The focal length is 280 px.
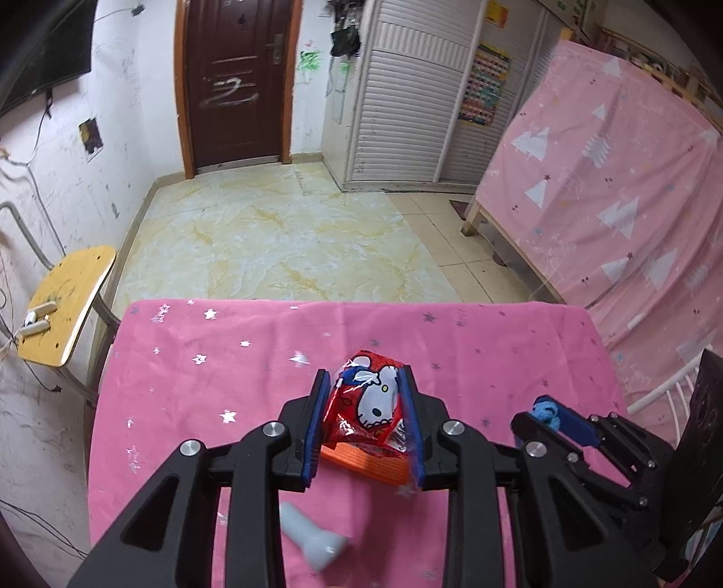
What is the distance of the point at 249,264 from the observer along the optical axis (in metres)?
1.291

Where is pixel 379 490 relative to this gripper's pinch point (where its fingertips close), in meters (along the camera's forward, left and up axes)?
(0.031, -0.011, -0.090)

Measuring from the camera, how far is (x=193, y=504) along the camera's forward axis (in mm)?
44

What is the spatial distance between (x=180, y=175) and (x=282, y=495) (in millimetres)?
2449

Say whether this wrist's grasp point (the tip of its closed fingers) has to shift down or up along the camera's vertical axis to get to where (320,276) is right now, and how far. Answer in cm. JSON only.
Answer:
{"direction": "up", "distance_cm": 18.7}

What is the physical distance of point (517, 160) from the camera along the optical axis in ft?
3.883

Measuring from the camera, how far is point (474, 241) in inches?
67.08

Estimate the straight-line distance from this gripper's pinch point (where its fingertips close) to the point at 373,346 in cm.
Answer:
10.3

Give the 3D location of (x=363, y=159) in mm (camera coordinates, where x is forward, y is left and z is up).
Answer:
(1666, 2, 989)

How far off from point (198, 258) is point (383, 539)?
4.907 ft

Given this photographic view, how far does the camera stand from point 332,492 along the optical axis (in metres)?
0.156

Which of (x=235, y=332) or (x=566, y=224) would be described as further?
(x=566, y=224)

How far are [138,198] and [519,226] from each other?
7.988ft

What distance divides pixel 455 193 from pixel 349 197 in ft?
3.125

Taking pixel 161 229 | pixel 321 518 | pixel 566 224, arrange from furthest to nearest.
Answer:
pixel 161 229, pixel 566 224, pixel 321 518

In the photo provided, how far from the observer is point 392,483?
5.99 inches

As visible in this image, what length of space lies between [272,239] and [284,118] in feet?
3.764

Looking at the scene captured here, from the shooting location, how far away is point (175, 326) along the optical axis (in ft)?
0.685

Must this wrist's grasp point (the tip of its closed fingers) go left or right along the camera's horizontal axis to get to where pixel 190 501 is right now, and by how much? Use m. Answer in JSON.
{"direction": "left", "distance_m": 0.040}

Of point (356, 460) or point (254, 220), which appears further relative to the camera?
point (254, 220)

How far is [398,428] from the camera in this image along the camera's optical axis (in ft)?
0.335

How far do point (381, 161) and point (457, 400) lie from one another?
185.8cm

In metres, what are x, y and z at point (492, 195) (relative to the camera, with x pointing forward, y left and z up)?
(1.395, -0.751, 0.655)

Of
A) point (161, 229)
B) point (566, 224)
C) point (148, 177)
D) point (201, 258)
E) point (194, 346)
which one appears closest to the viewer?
point (194, 346)

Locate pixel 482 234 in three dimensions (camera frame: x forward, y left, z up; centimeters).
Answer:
(165.5, -78.1, 48.6)

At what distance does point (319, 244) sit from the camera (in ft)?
4.758

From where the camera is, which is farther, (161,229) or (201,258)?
(161,229)
